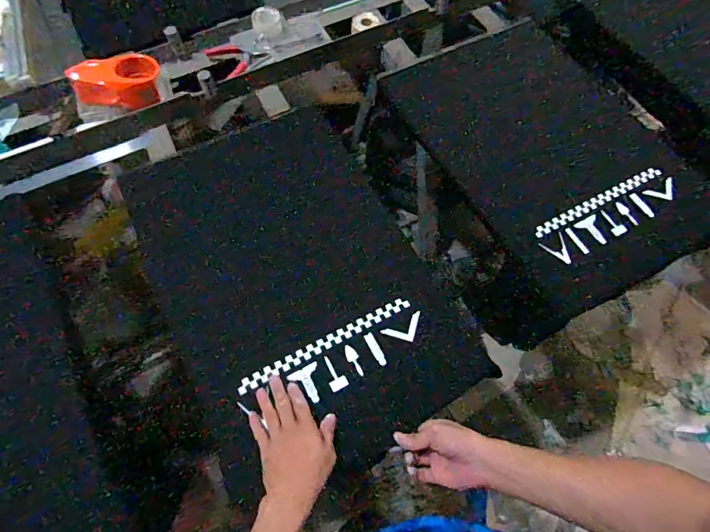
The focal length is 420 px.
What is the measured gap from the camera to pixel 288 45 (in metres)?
0.903

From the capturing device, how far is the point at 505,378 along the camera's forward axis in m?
0.566

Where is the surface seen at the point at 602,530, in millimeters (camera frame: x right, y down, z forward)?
(265, 283, 457)

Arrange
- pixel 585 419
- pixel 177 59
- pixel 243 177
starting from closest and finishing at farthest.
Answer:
pixel 585 419 < pixel 243 177 < pixel 177 59

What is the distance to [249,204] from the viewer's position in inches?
28.19

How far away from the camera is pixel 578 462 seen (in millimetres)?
496

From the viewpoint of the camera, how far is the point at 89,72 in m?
0.763

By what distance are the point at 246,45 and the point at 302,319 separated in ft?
1.933

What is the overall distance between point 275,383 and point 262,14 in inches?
30.18

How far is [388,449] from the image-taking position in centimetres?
58.5

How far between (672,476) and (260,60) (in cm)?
92.8

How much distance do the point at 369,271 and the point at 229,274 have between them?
0.225 m

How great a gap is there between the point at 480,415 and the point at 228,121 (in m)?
0.695

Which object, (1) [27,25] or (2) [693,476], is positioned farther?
(1) [27,25]

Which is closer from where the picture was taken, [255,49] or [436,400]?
[436,400]

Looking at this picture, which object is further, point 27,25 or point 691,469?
point 27,25

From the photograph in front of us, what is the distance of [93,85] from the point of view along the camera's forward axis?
0.772 m

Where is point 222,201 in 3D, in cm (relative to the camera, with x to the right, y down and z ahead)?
(-22.1, -10.8, 70.5)

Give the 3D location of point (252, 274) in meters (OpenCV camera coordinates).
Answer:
(-0.166, 0.014, 0.684)

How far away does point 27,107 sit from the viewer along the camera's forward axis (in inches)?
33.07

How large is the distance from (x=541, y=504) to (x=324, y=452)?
0.266m

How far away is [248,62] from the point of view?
2.834ft

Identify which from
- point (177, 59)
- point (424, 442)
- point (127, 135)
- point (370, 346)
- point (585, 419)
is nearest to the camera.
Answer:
point (585, 419)
